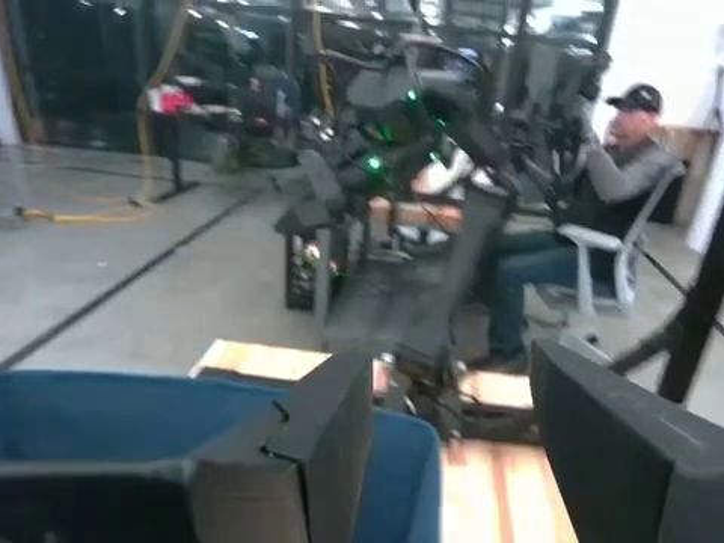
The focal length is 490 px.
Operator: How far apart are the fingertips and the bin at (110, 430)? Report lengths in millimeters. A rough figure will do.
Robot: 436 mm
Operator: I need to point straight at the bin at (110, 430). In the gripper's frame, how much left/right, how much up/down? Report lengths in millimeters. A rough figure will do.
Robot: 278 mm left / 218 mm down
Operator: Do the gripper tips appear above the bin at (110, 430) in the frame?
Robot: yes
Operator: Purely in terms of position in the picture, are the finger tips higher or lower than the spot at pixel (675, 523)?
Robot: higher
